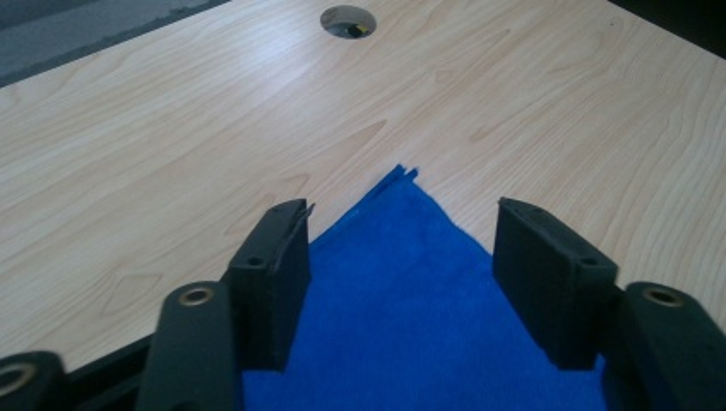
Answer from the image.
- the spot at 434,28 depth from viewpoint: 33.1 cm
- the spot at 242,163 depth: 23.4 cm
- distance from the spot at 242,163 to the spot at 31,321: 12.9 cm
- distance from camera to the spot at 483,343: 18.9 cm
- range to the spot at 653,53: 34.6 cm
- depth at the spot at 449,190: 23.9 cm
